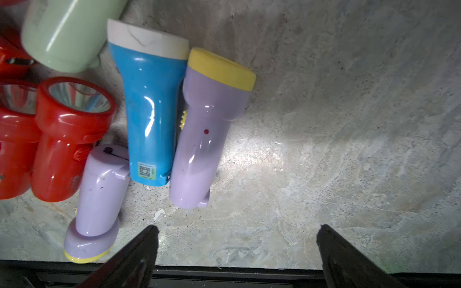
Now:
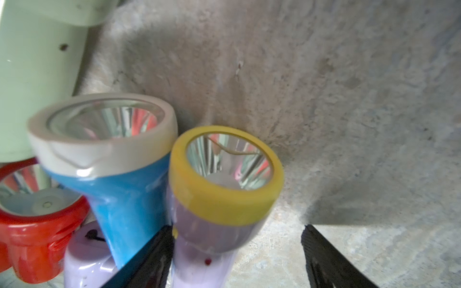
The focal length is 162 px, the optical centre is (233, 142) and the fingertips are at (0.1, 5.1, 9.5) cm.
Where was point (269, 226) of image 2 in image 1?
[248, 143]
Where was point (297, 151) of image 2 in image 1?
[267, 78]
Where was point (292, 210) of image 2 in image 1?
[264, 127]
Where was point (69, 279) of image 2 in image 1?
[90, 183]
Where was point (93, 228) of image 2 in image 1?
[108, 146]
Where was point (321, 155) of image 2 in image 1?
[282, 81]
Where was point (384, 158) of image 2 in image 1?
[319, 82]
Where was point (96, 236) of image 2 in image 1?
[111, 152]
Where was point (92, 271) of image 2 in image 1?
[109, 175]
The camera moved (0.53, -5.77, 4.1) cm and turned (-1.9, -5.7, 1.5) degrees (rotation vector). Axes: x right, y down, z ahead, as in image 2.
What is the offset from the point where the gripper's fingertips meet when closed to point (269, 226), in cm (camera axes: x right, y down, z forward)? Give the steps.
Same point in image 1: (248, 143)
Lens distortion: small
With the camera's turn undone = (248, 143) rotated by (1.9, 5.7, -1.5) degrees = (264, 137)
Disparity in y = 137 − 226 = -89 px
Pixels from centre = 137 − 142 = -5 px
Depth = (focal length × move down − pixels from centre × move ahead) / disparity = (162 × (-5.77) − (-5) × 4.1) / (-89) = (-934.74 − (-20.5)) / (-89) = -914.24 / (-89) = 10.3 cm
Right of the camera ≈ 2.3 cm
Down from the camera ≈ 5.0 cm
Offset = (right, down, depth) − fingertips = (2.3, 5.0, 10.3) − (0.1, 5.1, 9.5) = (2.2, -0.1, 0.8) cm
Between the fingers? maybe
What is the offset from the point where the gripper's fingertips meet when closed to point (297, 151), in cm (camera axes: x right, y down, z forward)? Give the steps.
Same point in image 1: (267, 78)
Lens distortion: small, but non-square pixels can throw off triangulation
Depth by eye ≈ 8.5 cm
Right of the camera = (x − centre x) × depth / focal length = (297 − 233) × 8.5 / 162 = 3.4 cm
Down from the camera = (y − centre y) × depth / focal length = (151 − 142) × 8.5 / 162 = 0.5 cm
Offset = (right, down, depth) − fingertips = (3.4, 0.5, 8.5) − (0.1, 5.1, 9.5) = (3.3, -4.6, -1.0) cm
Between the fingers? no
